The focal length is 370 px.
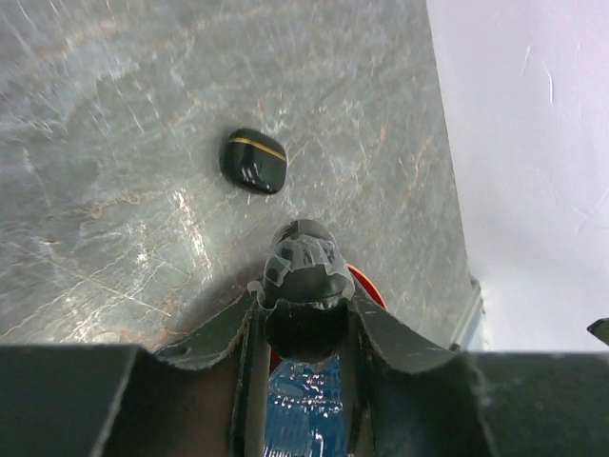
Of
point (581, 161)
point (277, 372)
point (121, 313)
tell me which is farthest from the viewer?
point (581, 161)

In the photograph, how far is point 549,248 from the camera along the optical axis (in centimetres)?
69.9

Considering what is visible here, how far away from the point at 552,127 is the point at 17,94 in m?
0.721

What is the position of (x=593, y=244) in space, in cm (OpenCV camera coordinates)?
(50.6, 2.6, 65.9)

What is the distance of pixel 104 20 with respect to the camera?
206 mm

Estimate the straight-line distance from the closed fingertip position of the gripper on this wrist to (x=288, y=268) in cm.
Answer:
4.9

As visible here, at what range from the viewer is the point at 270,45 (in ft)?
1.031

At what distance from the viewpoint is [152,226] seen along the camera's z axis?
223mm

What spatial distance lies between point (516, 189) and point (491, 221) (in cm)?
7.7

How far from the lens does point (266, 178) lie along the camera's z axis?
0.272 metres

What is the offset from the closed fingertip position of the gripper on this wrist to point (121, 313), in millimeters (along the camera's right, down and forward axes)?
(-103, 28, 57)

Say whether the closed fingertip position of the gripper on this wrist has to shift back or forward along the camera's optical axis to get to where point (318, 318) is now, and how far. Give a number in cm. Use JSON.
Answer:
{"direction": "back", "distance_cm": 5.4}

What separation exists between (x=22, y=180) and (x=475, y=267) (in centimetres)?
79.3

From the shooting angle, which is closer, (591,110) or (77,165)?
(77,165)

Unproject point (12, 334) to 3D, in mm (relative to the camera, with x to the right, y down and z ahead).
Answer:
(-135, 48, 167)

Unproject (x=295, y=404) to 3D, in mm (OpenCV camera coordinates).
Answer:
(-11, 130, 277)

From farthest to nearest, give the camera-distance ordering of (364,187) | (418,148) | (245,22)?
(418,148), (364,187), (245,22)

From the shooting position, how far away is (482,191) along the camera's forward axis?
0.722 m

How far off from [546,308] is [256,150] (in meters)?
0.740

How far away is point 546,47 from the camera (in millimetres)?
594

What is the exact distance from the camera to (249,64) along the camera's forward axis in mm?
293

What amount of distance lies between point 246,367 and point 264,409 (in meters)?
0.037

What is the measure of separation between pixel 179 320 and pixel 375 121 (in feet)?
1.103

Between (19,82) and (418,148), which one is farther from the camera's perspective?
(418,148)

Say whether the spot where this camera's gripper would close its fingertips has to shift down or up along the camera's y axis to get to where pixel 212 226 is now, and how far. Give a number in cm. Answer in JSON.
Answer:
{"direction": "up", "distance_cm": 2.1}

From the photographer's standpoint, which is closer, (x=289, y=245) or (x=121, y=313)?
(x=289, y=245)

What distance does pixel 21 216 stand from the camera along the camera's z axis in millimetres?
172
